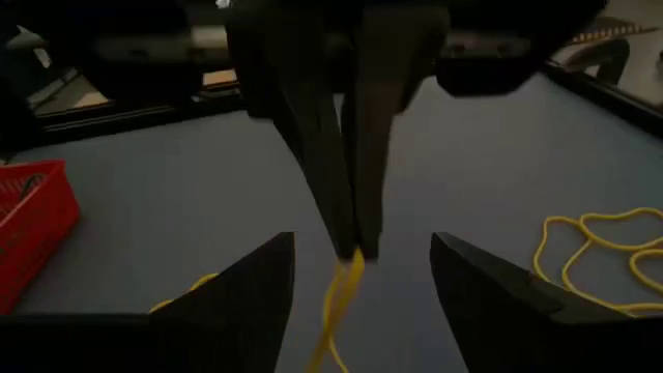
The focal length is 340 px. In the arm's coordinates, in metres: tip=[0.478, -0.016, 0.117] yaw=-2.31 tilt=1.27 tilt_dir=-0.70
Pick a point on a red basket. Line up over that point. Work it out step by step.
Red basket: pixel (37, 201)
Going straight down, the gripper lands at: (366, 246)
Offset right in the image ≈ -0.268 m
Offset up in the image ≈ 0.138 m
Image right, in the arm's axes = (cos(yaw), sin(yaw)) = (cos(-2.31), sin(-2.31)) = (-0.674, -0.739)
Image up, in the arm's axes = (-sin(yaw), cos(yaw)) = (0.739, -0.674)
Move = offset right · image right + offset up · image up = -0.268 · (-0.674, -0.739) + 0.138 · (0.739, -0.674) = (0.283, 0.105) m
Target = tip + move = (0.478, -0.016) + (0.283, 0.105) = (0.761, 0.089) m
Distance to move = √(0.283² + 0.105²) = 0.302 m
Lined up before moving (within 0.02 m)? 0.302 ≥ 0.02, so no
